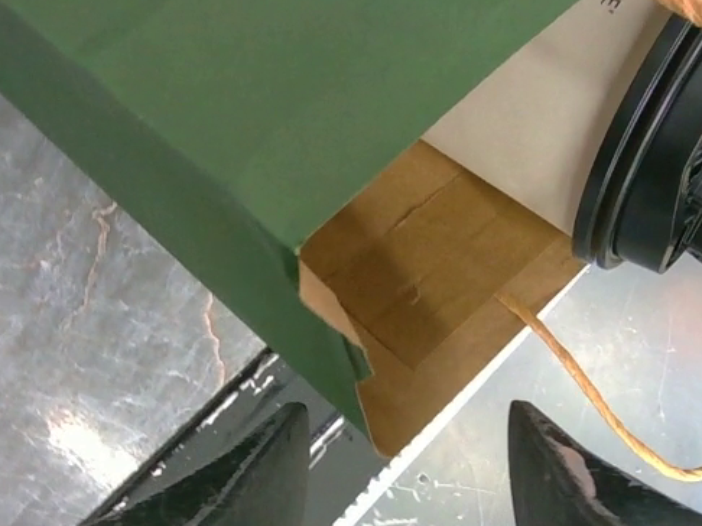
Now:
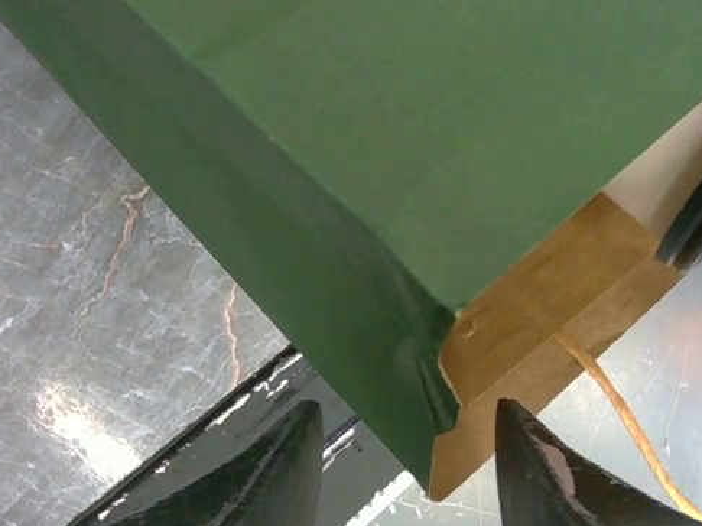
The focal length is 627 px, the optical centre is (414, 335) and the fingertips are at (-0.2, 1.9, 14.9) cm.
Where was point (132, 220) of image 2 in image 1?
[105, 234]
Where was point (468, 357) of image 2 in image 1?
[415, 322]
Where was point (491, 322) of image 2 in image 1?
[436, 288]
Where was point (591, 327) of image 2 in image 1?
[531, 285]
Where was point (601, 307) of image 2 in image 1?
[539, 266]
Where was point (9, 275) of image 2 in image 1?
out of view
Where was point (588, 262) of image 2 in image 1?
[522, 229]
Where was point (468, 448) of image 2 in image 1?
[417, 406]
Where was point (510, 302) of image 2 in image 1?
[452, 267]
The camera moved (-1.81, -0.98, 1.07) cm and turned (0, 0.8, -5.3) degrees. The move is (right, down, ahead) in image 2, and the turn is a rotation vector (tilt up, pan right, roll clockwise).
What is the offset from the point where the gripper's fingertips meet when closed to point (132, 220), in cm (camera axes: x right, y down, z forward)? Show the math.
Match in image 1: (105, 234)
Lens distortion: small
Corrected for the turn = (105, 234) rotated by (0, -0.8, 5.3) degrees = (105, 205)
Shift in x = 105 − 132 = -27 px
Pixels from centre = 105 − 414 = -309 px
Depth = (focal length × move right − pixels from centre × move ahead) / shift = (627 × (-1.81) − (-309) × 1.07) / (-27) = (-1134.87 − (-330.63)) / (-27) = -804.24 / (-27) = 29.8 cm
Right of the camera = (x − centre x) × depth / focal length = (132 − 414) × 29.8 / 627 = -13.4 cm
Down from the camera = (y − centre y) × depth / focal length = (220 − 335) × 29.8 / 627 = -5.5 cm
From the fingertips = (right, down, depth) − fingertips = (-13.4, -5.5, 29.8) − (-0.2, 1.9, 14.9) = (-13.2, -7.4, 14.9) cm
Between the fingers? no
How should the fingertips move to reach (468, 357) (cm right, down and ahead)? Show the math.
Match in image 1: (415, 322)
Lens distortion: small
Corrected for the turn = (415, 322) rotated by (0, -0.8, 5.3) degrees = (407, 322)
Shift in x = 407 − 468 = -61 px
Pixels from centre = 407 − 414 = -7 px
Depth = (focal length × move right − pixels from centre × move ahead) / shift = (627 × (-1.81) − (-7) × 1.07) / (-61) = (-1134.87 − (-7.49)) / (-61) = -1127.38 / (-61) = 18.5 cm
Right of the camera = (x − centre x) × depth / focal length = (468 − 414) × 18.5 / 627 = 1.6 cm
Down from the camera = (y − centre y) × depth / focal length = (357 − 335) × 18.5 / 627 = 0.6 cm
From the fingertips = (right, down, depth) − fingertips = (1.6, 0.6, 18.5) − (-0.2, 1.9, 14.9) = (1.8, -1.3, 3.6) cm
Between the fingers? no
